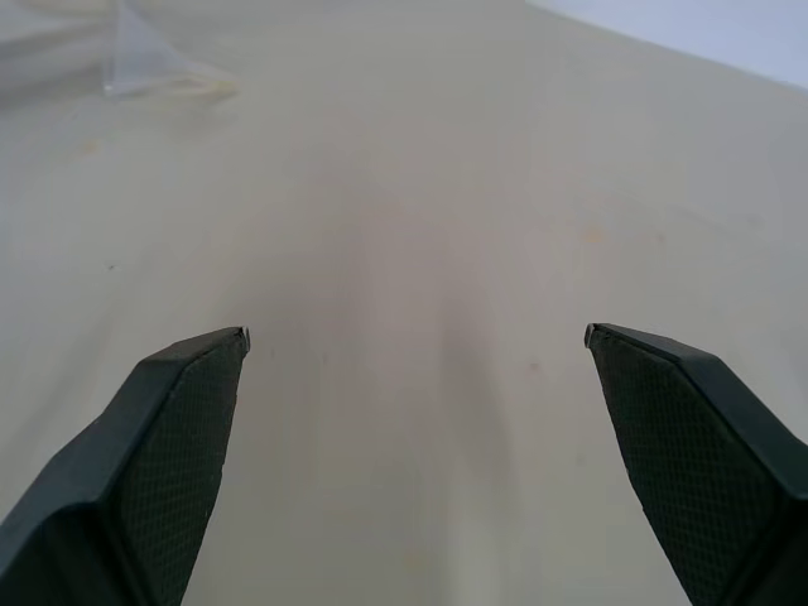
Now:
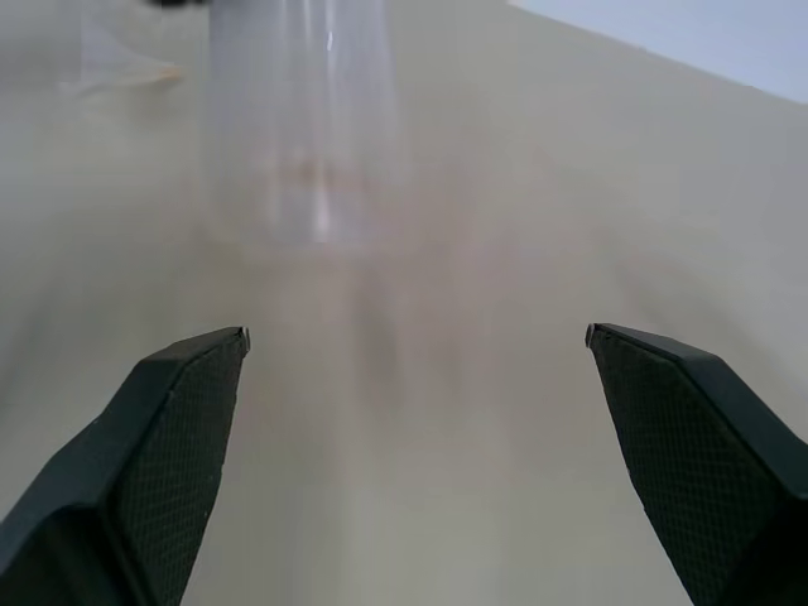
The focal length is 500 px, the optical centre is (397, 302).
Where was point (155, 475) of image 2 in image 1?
on the gripper
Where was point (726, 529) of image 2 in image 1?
on the gripper
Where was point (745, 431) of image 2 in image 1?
on the gripper
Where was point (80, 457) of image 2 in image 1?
on the gripper
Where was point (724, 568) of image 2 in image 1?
on the gripper
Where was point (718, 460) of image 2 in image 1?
on the gripper
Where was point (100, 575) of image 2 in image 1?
on the gripper
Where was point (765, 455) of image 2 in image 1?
on the gripper
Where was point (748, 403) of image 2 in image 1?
on the gripper
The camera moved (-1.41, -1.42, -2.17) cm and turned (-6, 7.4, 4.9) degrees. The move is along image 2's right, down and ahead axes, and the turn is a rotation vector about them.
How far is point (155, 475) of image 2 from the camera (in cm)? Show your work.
Same point in image 1: it moves with the camera, so can't triangulate
Depth: about 6.2 cm
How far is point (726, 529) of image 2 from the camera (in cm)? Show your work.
Same point in image 1: it moves with the camera, so can't triangulate
Depth: about 6.2 cm
